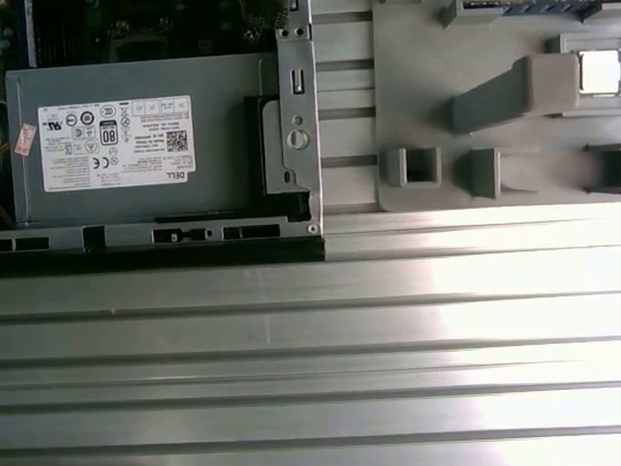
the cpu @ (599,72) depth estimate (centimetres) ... 35.6
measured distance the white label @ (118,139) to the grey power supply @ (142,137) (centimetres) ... 1.2
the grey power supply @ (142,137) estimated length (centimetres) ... 11.7
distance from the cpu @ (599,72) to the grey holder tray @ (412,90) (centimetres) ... 14.5
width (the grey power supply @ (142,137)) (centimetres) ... 7.9
